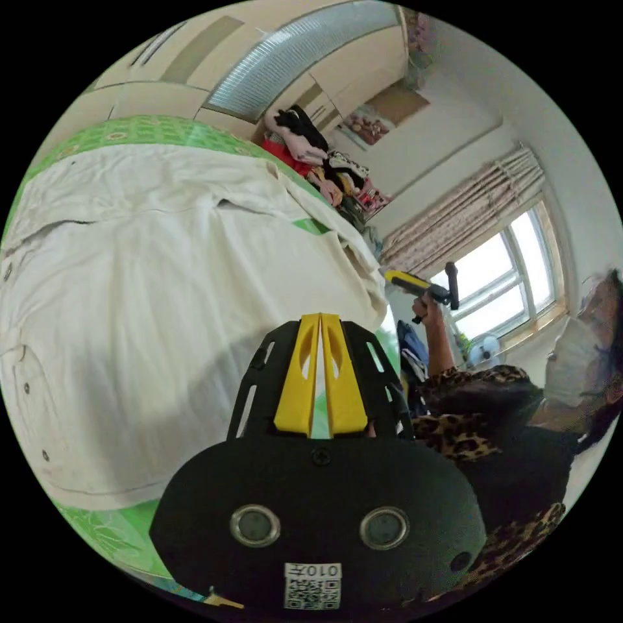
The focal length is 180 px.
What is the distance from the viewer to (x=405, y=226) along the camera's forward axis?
6.207 ft

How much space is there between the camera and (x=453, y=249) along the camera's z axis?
1.731 m

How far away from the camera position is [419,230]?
69.47 inches

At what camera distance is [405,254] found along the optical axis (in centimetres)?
192.9

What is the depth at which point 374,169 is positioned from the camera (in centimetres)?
173.5

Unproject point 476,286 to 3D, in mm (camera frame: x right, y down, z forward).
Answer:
(2655, -505, 2234)

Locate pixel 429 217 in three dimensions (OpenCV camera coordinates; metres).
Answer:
(1.321, -1.126, 1.628)

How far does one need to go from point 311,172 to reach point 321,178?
0.395 feet

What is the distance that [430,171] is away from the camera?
1.459 meters

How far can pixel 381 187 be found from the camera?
1.832m

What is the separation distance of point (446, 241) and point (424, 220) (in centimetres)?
37.5

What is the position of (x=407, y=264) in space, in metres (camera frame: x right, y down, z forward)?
(1.166, -0.656, 2.029)

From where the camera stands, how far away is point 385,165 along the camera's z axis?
1657mm

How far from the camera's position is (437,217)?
5.182 ft

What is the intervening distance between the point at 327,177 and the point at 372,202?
737mm
